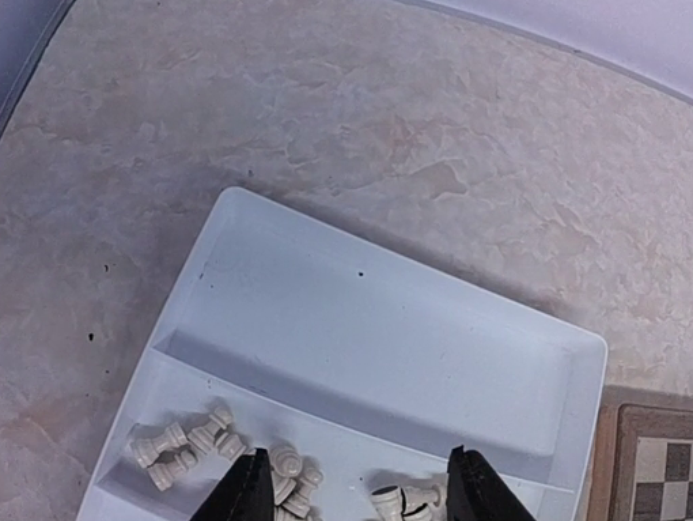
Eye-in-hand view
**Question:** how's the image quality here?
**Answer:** a bit soft and grainy

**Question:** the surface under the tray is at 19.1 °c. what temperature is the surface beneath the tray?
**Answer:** it's at 19.1 °c.

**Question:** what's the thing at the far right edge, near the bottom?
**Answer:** it looks like part of a wooden chessboard.

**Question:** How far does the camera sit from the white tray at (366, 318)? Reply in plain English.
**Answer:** Depth: 29.6 centimeters.

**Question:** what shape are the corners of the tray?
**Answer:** the tray's corners are rounded.

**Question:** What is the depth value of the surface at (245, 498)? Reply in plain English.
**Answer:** It's roughly 7.6 centimeters from the lens.

